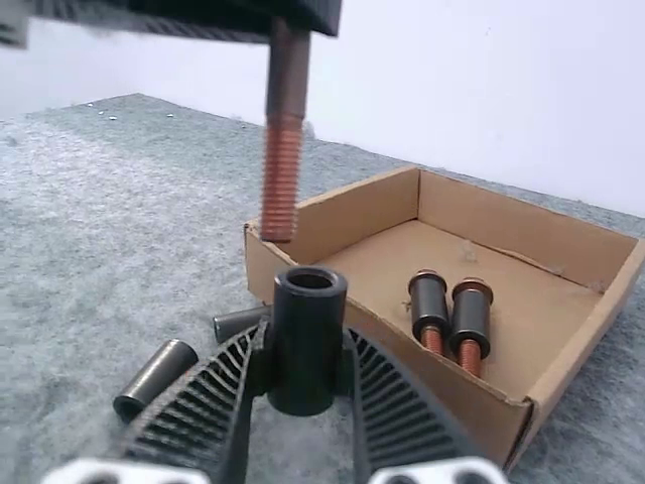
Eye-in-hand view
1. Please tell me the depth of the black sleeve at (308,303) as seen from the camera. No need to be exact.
10 centimetres.
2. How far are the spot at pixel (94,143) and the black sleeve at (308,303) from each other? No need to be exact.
40 centimetres.
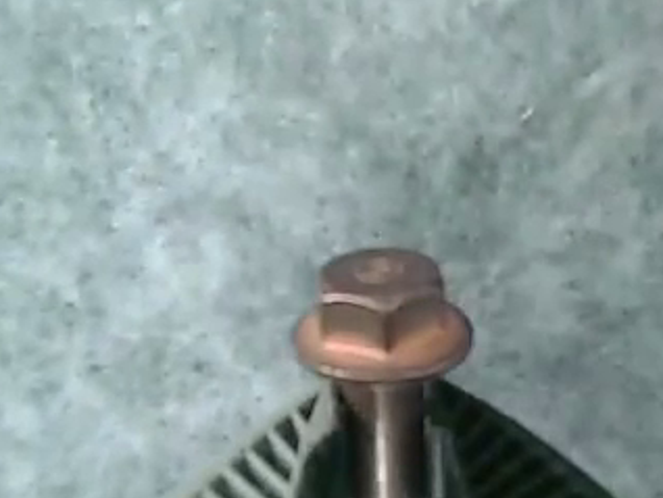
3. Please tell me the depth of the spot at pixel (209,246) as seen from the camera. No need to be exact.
16 centimetres.
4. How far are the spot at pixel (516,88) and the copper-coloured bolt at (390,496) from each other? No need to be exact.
6 centimetres.
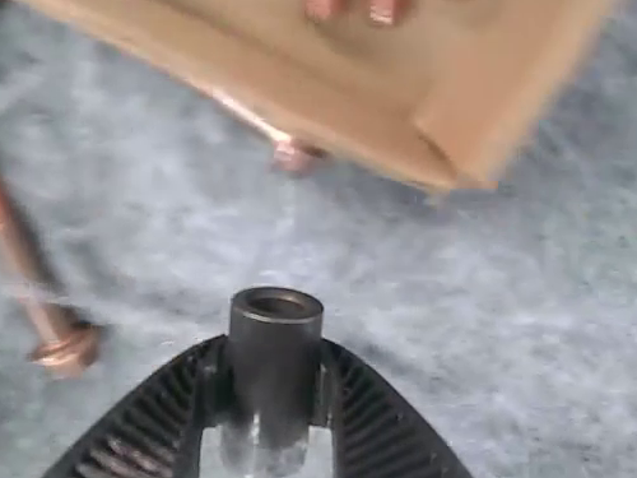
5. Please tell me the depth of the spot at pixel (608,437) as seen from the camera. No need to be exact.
19 centimetres.
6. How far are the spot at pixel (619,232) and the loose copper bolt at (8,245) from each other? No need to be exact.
17 centimetres.
